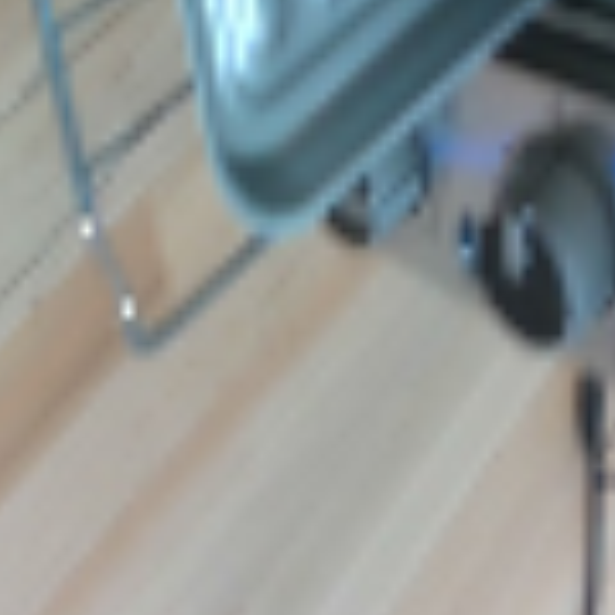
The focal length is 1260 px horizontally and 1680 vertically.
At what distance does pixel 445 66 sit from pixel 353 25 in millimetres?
24

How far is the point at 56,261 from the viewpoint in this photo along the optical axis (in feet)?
1.237

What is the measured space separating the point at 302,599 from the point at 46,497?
5.53 inches

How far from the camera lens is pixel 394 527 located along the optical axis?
53.8cm

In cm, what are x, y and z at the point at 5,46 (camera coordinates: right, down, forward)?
(-8.4, -5.5, 34.8)

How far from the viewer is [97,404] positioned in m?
0.401

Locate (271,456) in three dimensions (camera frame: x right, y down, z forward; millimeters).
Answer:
(-13, 41, 469)

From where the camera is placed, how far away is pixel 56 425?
0.390 metres

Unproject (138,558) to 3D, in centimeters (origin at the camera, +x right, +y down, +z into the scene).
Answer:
(-5.7, 6.4, 42.9)

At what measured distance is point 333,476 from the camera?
1.640ft

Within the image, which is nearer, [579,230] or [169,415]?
[579,230]

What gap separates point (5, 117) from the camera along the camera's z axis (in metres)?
0.353

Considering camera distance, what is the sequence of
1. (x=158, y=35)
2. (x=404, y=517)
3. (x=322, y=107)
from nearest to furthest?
1. (x=322, y=107)
2. (x=158, y=35)
3. (x=404, y=517)

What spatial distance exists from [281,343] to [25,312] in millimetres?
116

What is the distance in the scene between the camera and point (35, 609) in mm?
400

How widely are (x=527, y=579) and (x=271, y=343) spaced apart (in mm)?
231

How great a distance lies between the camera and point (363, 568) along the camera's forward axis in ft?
1.732

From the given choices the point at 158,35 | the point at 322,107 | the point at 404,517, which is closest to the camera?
the point at 322,107

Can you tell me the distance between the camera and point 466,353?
0.552 m

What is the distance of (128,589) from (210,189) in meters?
0.105

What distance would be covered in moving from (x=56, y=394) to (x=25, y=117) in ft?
0.222

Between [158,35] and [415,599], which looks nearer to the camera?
[158,35]

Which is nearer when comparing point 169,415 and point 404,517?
point 169,415
